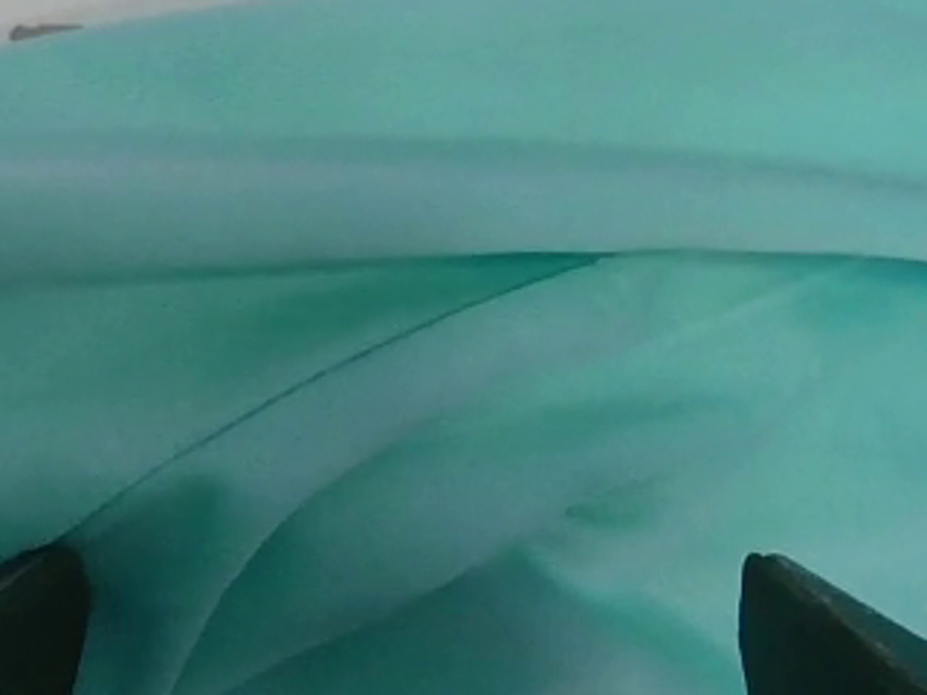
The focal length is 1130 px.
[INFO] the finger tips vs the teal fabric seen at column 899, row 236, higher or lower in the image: lower
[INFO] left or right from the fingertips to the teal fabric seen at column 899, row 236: right
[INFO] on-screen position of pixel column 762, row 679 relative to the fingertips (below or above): below
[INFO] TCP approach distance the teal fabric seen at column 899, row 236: 3.2 inches
